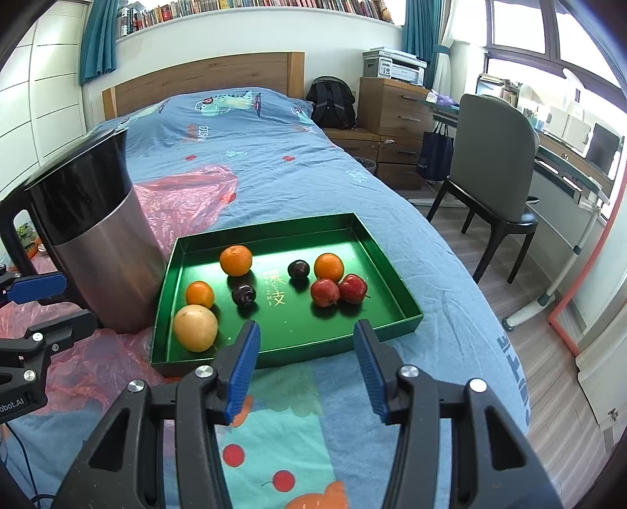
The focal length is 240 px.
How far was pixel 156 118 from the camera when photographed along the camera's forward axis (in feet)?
2.886

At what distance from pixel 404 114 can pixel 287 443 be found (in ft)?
5.913

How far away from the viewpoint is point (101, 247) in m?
0.178

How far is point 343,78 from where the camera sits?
1.425 m

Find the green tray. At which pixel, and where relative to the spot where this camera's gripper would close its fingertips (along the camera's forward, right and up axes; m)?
(400,309), offset (0.153, 0.117, -0.023)

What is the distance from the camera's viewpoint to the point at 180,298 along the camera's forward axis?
292 mm

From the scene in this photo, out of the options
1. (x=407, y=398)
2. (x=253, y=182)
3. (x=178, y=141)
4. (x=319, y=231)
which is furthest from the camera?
(x=178, y=141)

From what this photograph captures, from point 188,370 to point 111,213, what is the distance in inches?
6.98

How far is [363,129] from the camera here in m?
1.539

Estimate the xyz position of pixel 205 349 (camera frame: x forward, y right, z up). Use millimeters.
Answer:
(229, -107, -92)

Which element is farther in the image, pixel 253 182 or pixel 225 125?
pixel 225 125

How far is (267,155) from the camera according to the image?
0.730 m

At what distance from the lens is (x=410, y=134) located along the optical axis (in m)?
1.441

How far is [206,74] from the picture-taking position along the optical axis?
117.4cm

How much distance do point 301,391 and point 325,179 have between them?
1.621 feet

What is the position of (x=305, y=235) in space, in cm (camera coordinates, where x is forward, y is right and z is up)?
(39.4, -0.1, 4.5)

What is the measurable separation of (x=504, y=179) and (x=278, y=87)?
150.5 cm

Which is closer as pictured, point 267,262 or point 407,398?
point 407,398
